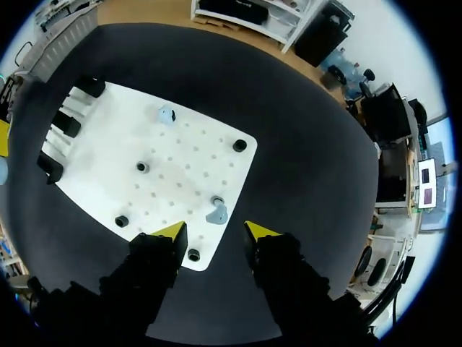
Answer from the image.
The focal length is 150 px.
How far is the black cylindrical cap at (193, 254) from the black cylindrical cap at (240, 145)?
It's about 4.6in.
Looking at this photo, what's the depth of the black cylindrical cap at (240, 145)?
Around 6.0in.
